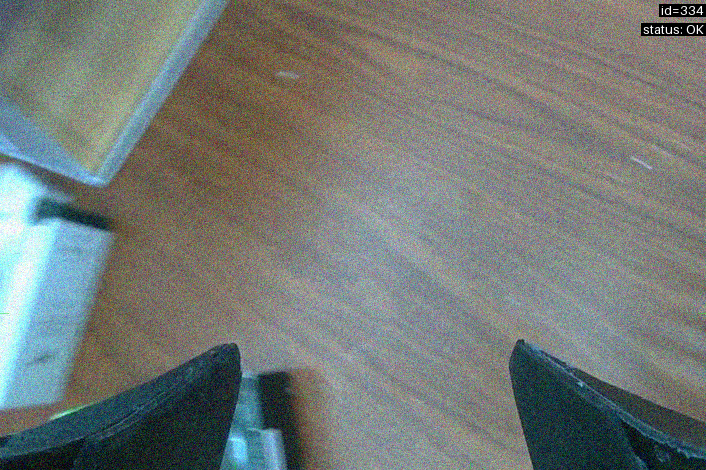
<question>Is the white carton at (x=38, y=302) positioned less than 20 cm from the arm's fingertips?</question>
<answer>No</answer>
